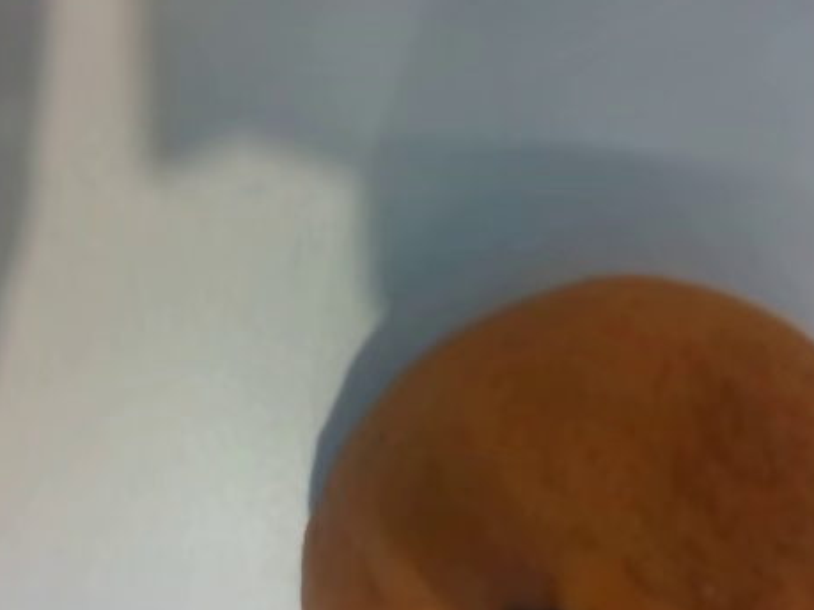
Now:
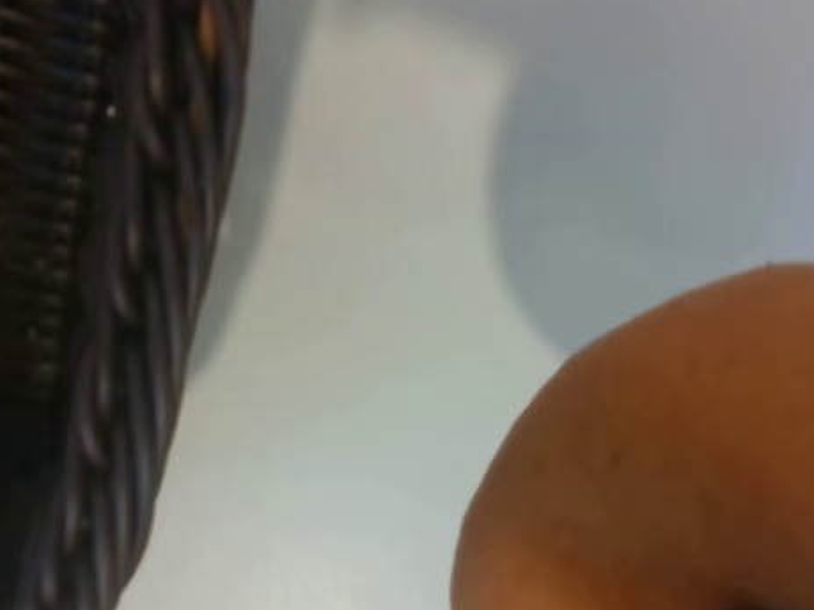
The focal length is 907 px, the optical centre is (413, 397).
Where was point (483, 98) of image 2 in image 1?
out of view
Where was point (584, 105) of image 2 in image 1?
out of view
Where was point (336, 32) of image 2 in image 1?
out of view
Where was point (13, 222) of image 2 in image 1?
out of view
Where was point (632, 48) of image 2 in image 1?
out of view
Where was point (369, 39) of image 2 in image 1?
out of view
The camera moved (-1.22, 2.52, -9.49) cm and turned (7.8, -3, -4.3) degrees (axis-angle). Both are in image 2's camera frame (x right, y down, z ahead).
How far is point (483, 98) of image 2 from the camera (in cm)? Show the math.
In image 1: out of view, so can't triangulate
Depth ≈ 19.5 cm
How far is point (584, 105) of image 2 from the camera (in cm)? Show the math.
In image 1: out of view, so can't triangulate
Depth ≈ 19.9 cm
